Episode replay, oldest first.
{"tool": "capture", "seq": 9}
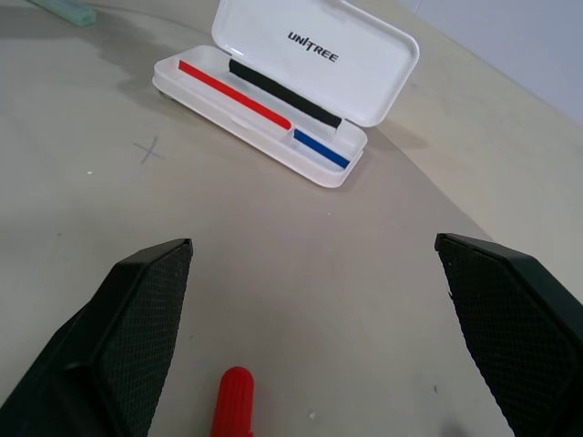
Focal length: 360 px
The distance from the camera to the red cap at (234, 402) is 151 mm.
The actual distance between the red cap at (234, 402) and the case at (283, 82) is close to 266 mm.
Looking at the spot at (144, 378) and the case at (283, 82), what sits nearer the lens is the spot at (144, 378).
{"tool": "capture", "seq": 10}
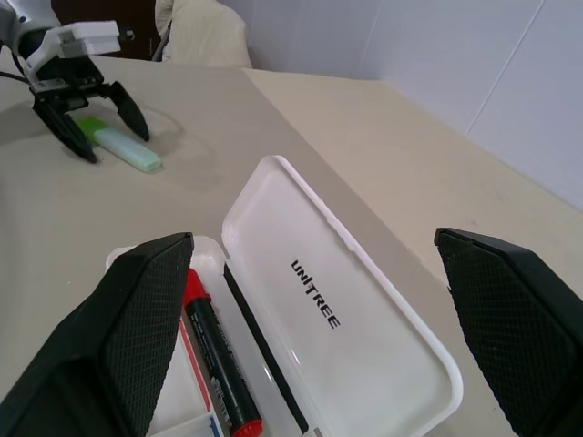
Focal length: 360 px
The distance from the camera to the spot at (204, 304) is 249 mm.
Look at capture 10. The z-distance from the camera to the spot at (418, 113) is 773 mm.
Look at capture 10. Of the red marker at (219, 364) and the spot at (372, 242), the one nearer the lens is the red marker at (219, 364).
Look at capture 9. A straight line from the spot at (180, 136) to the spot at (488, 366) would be 261 mm long.
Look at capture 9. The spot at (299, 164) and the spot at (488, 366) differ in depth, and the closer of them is the spot at (488, 366).
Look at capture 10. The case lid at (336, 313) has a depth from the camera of 205 mm.
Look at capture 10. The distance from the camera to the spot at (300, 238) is 237 mm.
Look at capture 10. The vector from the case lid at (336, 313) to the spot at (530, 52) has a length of 658 mm.
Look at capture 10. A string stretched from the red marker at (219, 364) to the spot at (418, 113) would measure 716 mm.
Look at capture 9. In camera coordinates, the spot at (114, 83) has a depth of 302 mm.
